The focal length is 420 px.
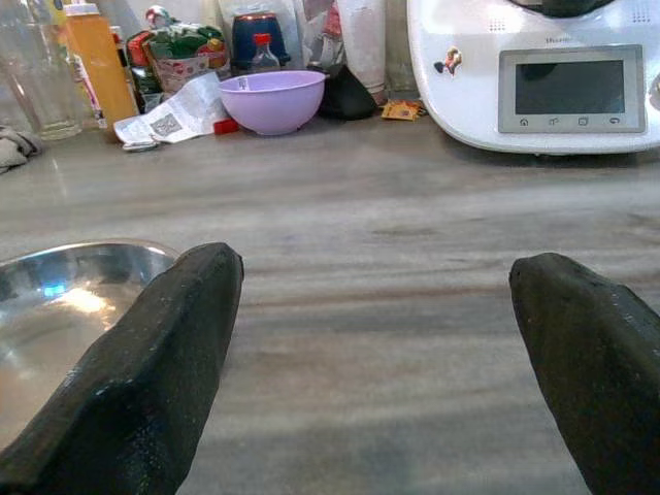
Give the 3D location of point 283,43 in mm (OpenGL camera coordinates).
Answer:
(-73, 301, -640)

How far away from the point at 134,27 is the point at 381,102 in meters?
0.420

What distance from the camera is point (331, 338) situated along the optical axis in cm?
21.7

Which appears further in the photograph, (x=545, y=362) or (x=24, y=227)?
(x=24, y=227)

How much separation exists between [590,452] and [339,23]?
632 mm

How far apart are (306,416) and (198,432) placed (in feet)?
0.363

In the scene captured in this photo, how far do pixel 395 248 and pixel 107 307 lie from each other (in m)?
0.180

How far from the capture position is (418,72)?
1.383 ft

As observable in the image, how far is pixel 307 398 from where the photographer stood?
0.186 m

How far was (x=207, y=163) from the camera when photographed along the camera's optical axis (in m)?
0.476

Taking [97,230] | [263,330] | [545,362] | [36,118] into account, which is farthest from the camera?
[36,118]

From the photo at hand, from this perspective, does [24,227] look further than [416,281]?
Yes

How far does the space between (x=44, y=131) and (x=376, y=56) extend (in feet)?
1.649

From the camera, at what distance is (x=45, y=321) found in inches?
9.04

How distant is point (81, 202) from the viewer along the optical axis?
0.401 metres

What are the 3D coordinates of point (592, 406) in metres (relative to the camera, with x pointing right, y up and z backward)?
(0.044, -0.028, -0.070)

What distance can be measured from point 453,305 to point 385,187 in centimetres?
17.1

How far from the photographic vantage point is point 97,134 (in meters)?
0.620

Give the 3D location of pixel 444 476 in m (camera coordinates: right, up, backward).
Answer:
(0.041, -0.086, -0.152)

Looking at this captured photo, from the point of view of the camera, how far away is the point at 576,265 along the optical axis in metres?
0.087

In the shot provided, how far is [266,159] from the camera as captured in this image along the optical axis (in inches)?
18.55

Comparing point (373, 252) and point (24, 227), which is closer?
point (373, 252)

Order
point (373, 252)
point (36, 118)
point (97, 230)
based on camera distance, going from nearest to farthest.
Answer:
point (373, 252) → point (97, 230) → point (36, 118)
